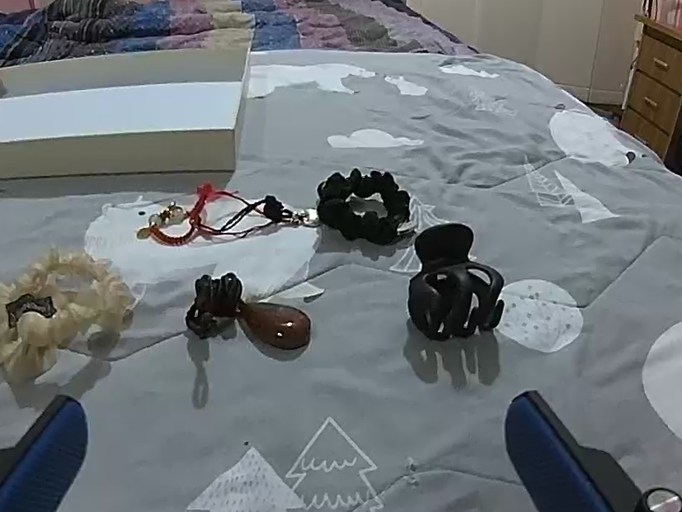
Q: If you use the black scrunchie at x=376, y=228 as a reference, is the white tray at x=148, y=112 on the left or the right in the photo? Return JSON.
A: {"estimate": "left"}
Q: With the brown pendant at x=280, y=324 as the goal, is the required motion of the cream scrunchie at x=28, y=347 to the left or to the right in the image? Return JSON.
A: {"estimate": "right"}
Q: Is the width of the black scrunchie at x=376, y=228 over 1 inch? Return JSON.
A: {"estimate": true}
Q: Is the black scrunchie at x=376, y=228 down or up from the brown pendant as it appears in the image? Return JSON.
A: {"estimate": "up"}
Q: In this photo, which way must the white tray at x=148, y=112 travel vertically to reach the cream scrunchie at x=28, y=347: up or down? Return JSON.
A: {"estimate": "down"}
